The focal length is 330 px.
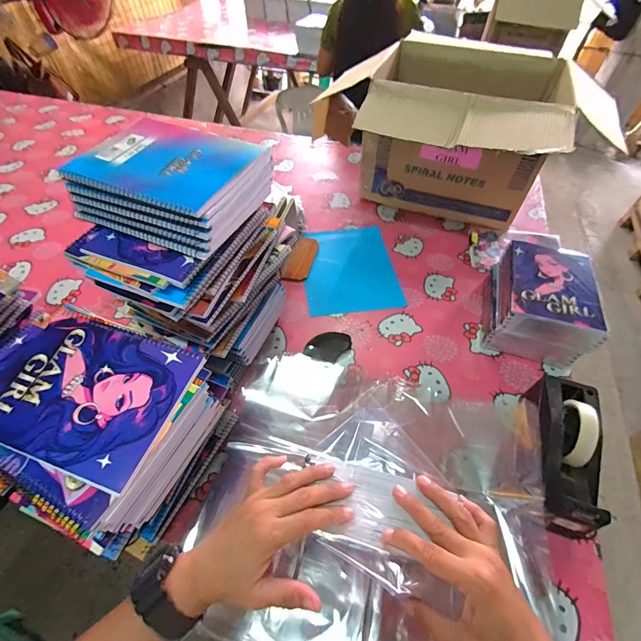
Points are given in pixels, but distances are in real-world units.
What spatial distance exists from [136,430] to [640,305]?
2.496 m

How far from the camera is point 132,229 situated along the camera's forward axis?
0.407 m

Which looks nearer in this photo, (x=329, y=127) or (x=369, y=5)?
(x=329, y=127)

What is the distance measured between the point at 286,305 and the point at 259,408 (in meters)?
0.240

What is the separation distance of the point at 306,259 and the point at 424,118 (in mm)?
386

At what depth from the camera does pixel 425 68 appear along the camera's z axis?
0.964 meters

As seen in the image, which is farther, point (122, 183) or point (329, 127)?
point (329, 127)

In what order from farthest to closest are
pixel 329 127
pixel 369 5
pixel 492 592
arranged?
pixel 369 5 → pixel 329 127 → pixel 492 592

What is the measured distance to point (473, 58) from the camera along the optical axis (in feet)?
3.016

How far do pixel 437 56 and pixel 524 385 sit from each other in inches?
36.36

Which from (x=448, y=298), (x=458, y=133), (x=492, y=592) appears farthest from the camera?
(x=448, y=298)

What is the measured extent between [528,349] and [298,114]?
2513 mm

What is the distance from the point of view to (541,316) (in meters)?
0.565

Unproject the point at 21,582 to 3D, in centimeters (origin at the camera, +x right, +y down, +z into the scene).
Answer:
(-105.0, 91.9, 117.5)

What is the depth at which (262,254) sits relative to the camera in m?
0.520

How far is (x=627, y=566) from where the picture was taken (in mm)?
1086

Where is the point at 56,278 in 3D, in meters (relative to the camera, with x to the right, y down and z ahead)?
(-0.609, -0.096, 0.770)

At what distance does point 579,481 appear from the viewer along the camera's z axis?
44.5 cm

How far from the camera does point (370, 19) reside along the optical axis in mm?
1380

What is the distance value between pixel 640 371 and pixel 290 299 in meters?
1.809

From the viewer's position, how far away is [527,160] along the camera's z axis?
0.730 meters

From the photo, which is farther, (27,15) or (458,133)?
(27,15)

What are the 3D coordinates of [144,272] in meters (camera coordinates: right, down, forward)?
(-0.200, -0.055, 0.380)
